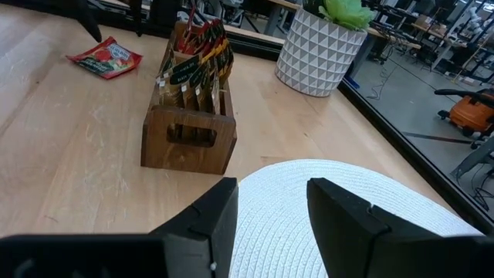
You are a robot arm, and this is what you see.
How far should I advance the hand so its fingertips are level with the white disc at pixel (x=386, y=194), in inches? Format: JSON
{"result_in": 6.2}
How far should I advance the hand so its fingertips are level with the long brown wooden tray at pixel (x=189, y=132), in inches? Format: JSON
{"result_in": 4.3}
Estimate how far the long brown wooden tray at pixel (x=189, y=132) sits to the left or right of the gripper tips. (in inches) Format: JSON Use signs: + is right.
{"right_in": -2.4}
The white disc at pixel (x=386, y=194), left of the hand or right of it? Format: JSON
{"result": "right"}
